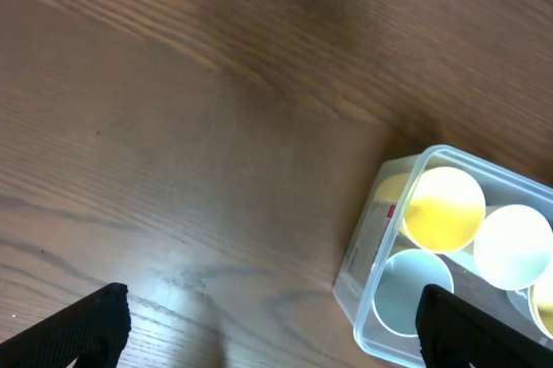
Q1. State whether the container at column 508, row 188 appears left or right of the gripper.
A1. Looks like right.

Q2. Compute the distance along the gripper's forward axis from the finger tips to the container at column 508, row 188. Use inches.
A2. 8.1 inches.

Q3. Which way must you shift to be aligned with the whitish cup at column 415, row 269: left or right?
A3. The whitish cup at column 415, row 269? right.

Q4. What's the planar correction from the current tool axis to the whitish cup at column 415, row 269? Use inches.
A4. It's 5.1 inches to the right and 5.0 inches down in the gripper's frame.

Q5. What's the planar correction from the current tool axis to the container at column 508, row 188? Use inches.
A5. The sideways and vertical offset from the gripper's axis to the container at column 508, row 188 is 8.8 inches to the right and 2.6 inches down.

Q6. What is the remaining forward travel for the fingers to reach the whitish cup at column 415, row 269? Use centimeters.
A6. That'd be 16.1 centimeters.

